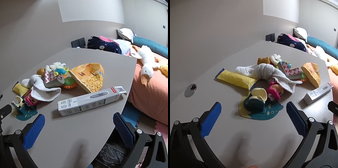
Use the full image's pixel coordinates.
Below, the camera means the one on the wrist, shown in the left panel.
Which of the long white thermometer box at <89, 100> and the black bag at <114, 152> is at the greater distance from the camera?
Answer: the black bag
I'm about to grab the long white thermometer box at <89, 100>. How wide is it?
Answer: 1.4 in
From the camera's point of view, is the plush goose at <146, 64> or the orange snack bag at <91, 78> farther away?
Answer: the plush goose
